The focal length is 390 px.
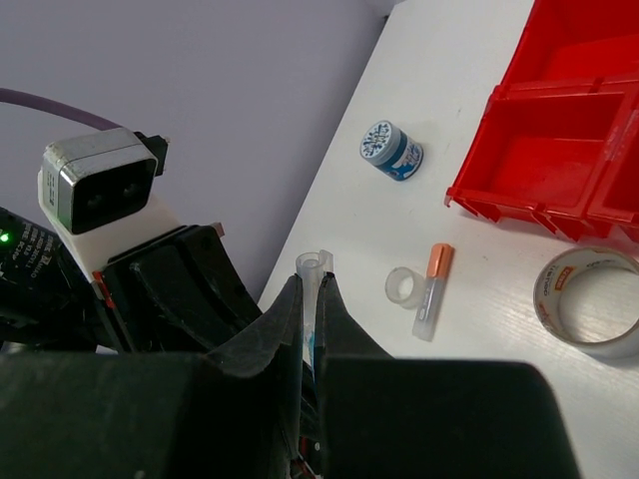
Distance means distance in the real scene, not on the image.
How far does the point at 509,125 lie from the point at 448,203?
112mm

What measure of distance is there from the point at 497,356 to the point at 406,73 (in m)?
0.508

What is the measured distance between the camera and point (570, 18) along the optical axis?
0.425 m

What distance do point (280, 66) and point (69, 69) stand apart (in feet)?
1.176

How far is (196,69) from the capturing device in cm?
69.2

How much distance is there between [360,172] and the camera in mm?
685

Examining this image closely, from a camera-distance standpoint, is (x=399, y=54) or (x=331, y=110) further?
(x=331, y=110)

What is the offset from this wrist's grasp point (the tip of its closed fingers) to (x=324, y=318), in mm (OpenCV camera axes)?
(5, 2, -49)

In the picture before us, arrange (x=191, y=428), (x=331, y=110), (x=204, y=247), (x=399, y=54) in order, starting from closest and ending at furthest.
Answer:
1. (x=191, y=428)
2. (x=204, y=247)
3. (x=399, y=54)
4. (x=331, y=110)

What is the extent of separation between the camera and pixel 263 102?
766 mm

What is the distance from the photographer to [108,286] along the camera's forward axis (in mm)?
186

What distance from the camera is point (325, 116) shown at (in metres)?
0.843

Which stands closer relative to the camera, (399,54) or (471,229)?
(471,229)

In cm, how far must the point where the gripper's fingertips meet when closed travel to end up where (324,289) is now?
2.2

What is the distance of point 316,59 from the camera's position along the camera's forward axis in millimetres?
806

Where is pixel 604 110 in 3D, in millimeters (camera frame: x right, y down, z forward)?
(245, -112, 343)

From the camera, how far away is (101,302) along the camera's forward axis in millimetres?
193

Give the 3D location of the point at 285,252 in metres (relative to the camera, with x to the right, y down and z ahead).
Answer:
(-0.086, 0.033, 0.782)

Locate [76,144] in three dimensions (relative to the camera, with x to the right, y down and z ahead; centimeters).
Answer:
(-11.1, -4.1, 17.1)

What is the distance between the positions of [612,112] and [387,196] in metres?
0.314

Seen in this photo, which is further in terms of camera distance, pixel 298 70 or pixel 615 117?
pixel 298 70

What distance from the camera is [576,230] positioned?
35.4cm

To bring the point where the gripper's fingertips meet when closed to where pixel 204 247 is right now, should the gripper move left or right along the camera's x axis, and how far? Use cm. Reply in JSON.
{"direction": "left", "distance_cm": 6.1}

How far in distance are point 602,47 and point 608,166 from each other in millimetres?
211

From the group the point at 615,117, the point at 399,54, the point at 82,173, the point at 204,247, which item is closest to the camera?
the point at 82,173

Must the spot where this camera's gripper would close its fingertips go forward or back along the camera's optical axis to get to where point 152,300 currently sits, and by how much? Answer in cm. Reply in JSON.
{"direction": "forward", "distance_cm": 4.2}

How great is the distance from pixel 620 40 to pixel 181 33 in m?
0.635
